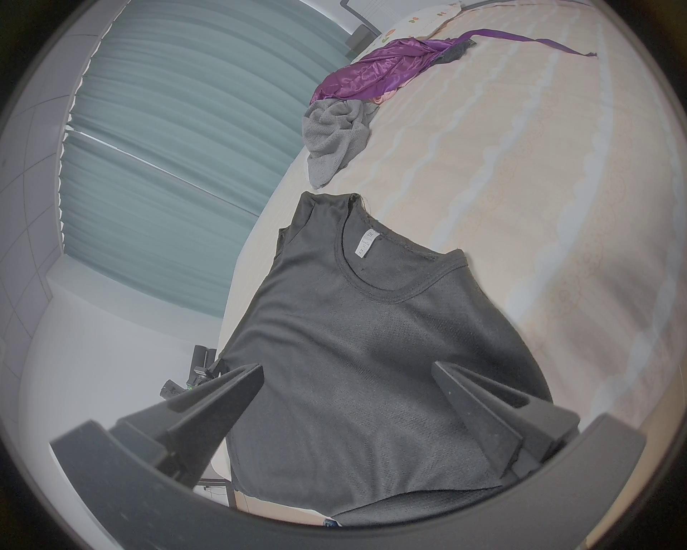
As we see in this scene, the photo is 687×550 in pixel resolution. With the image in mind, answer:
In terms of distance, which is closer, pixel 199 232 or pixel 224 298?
pixel 199 232

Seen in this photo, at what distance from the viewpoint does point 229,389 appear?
0.063 meters

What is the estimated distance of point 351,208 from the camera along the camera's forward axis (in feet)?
0.829

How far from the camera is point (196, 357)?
172.3cm

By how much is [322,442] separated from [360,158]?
0.405 metres

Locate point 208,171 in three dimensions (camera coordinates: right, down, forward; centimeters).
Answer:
(-109.7, -83.7, 118.1)

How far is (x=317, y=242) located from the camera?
0.944 ft

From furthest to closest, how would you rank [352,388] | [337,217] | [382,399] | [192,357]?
[192,357] → [337,217] → [352,388] → [382,399]

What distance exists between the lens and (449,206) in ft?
0.451

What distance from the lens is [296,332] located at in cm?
23.9

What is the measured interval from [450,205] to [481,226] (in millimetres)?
36

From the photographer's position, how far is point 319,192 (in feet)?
1.264

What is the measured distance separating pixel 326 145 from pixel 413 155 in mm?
196

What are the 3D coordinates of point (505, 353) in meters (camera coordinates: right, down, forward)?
(0.085, 0.042, 0.074)

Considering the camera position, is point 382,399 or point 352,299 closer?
point 382,399

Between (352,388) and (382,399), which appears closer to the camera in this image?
(382,399)

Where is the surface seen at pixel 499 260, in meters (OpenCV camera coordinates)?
(0.099, -0.009, 0.096)

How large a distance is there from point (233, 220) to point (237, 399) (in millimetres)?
1840

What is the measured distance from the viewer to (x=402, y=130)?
230 mm

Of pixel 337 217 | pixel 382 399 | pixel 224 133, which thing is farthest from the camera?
pixel 224 133

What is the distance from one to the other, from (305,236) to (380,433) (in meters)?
0.305

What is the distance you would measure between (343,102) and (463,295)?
0.439 metres

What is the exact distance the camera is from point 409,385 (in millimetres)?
110
